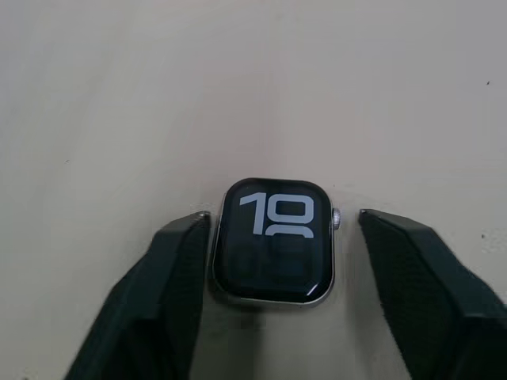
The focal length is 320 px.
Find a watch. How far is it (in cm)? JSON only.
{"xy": [273, 241], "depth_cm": 9.4}
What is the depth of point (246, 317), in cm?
9.6
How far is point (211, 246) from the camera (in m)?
0.108
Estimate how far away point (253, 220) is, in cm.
10.0
